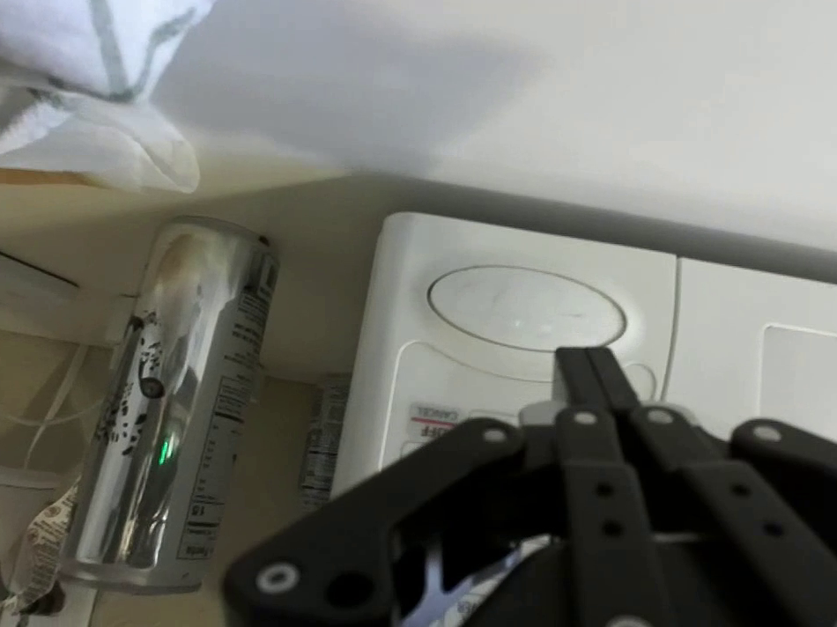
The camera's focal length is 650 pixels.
measured depth of the silver can seen at (174,406) = 248 millimetres
the silver can seen at (174,406) tip-to-tip length = 146 millimetres
d(the control panel seen at (414,371), the silver can seen at (174,406)) = 112 millimetres
measured depth of the control panel seen at (414,371) = 193 millimetres
